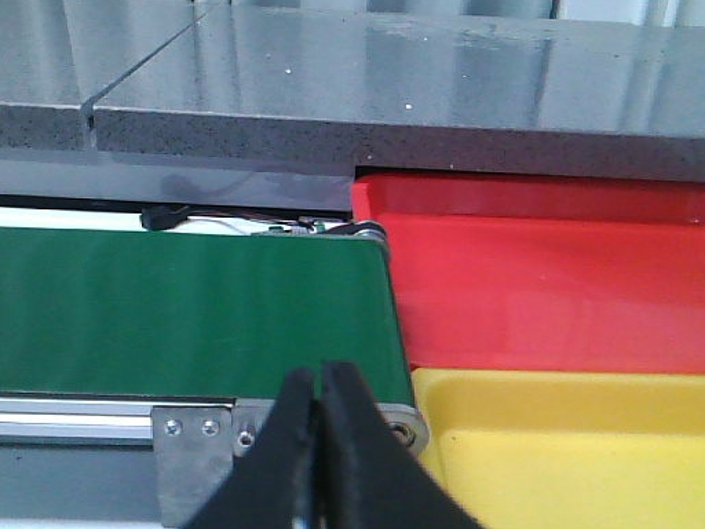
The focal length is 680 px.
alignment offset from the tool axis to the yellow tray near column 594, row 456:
13.9 cm to the right; 15.9 cm down.
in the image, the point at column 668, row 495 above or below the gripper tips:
Below.
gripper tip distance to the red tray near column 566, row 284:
42.2 cm.
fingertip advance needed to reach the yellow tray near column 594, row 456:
19.1 cm.
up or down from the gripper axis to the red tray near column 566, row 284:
Down.
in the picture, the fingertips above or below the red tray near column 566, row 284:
Below.
